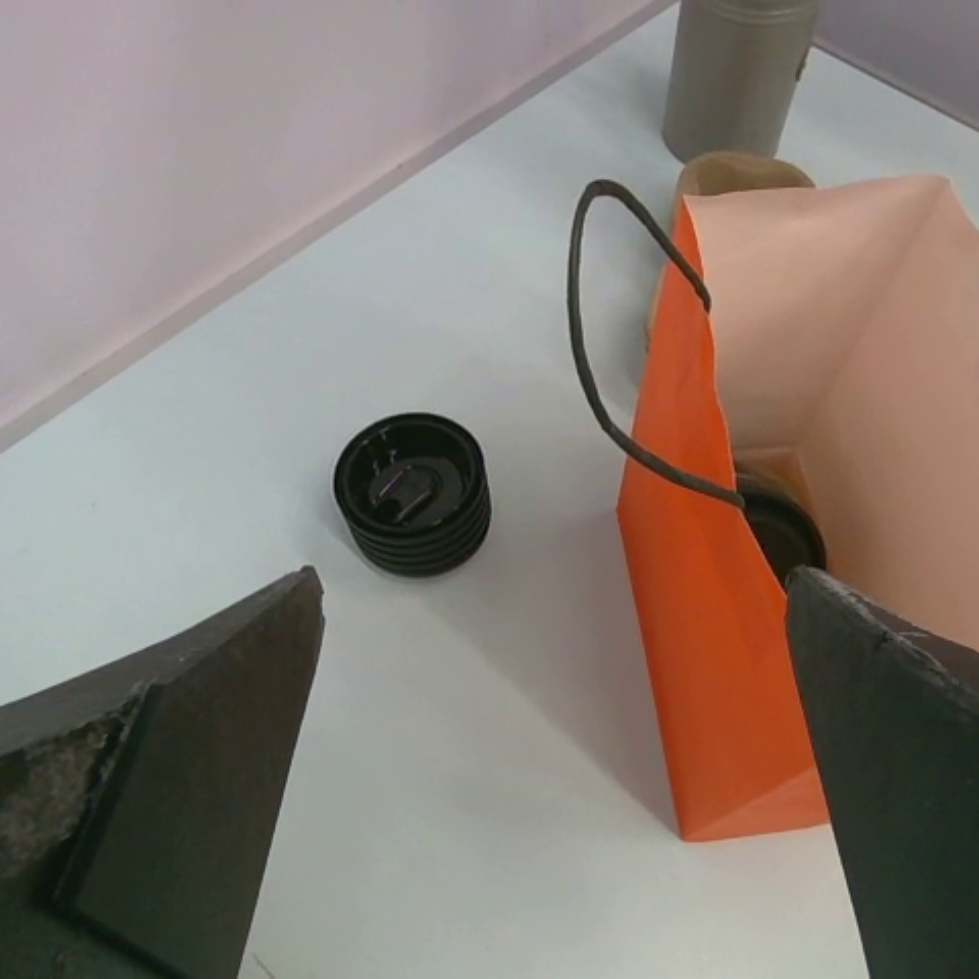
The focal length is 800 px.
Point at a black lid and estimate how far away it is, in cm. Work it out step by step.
Pixel: (410, 484)
Endpoints: (380, 420), (454, 568)
Apparent size = √((454 − 380)² + (568 − 420)²) = 165 px
Actual size ≈ 10.2 cm
Distance from the camera = focal length × actual size ÷ apparent size = 800 × 10.2 ÷ 165 = 49.5 cm
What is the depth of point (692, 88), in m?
0.650
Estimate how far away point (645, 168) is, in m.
0.703
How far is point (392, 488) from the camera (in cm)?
49.2
